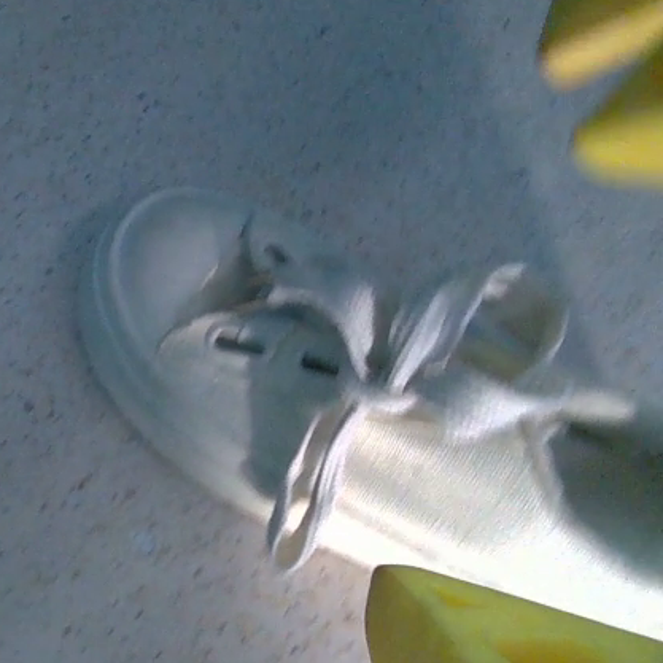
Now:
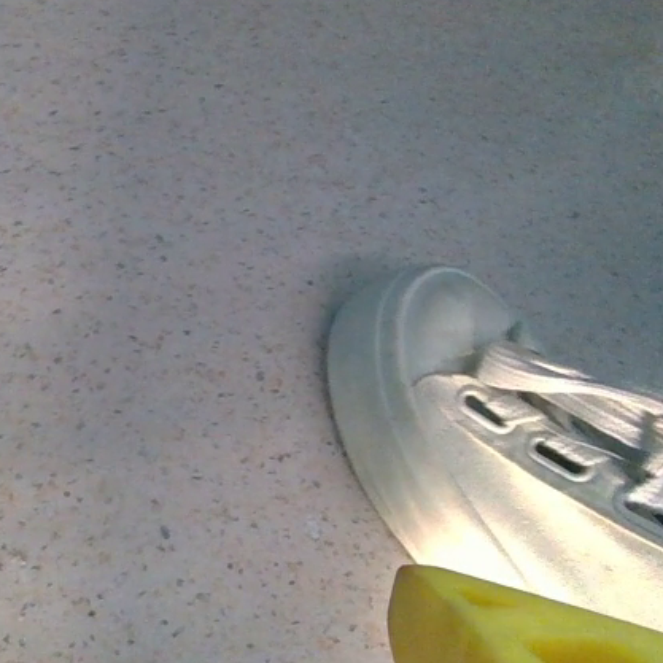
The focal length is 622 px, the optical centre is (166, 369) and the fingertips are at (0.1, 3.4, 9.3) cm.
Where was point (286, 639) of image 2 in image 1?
out of view
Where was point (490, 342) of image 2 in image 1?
[229, 252]
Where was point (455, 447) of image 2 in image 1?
[225, 402]
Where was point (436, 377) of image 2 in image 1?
[175, 333]
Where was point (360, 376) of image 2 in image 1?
[112, 363]
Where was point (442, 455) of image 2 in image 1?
[216, 417]
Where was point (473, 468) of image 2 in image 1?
[250, 416]
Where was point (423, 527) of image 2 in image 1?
[242, 491]
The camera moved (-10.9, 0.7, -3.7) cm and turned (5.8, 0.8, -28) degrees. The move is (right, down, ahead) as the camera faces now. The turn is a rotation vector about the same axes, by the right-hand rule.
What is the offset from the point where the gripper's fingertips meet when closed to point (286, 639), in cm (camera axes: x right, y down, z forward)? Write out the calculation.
Match in image 1: out of view, so can't triangulate
Depth by eye ≈ 24.0 cm
Right of the camera = (x − centre x) × depth / focal length = (286 − 166) × 24.0 / 622 = 4.6 cm
Down from the camera = (y − centre y) × depth / focal length = (639 − 369) × 24.0 / 622 = 10.4 cm
Offset = (right, down, depth) − fingertips = (4.6, 10.4, 24.0) − (0.1, 3.4, 9.3) = (4.5, 7.0, 14.7) cm
Would closing now pinch that exact spot? no
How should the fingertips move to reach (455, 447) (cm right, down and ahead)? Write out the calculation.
Match in image 1: (225, 402)
Lens distortion: small
Corrected for the turn = (225, 402) rotated by (-5.8, -0.8, 28) degrees = (179, 485)
Parallax in x = 179 − 455 = -276 px
Pixels from centre = 179 − 166 = 13 px
Depth = (focal length × move right − pixels from centre × move ahead) / parallax = (622 × (-10.9) − 13 × (-3.7)) / (-276) = (-6779.8 − (-48.1)) / (-276) = -6731.7 / (-276) = 24.4 cm
Right of the camera = (x − centre x) × depth / focal length = (455 − 166) × 24.4 / 622 = 11.3 cm
Down from the camera = (y − centre y) × depth / focal length = (447 − 369) × 24.4 / 622 = 3.1 cm
Offset = (right, down, depth) − fingertips = (11.3, 3.1, 24.4) − (0.1, 3.4, 9.3) = (11.2, -0.3, 15.1) cm
Would closing now pinch that exact spot? no
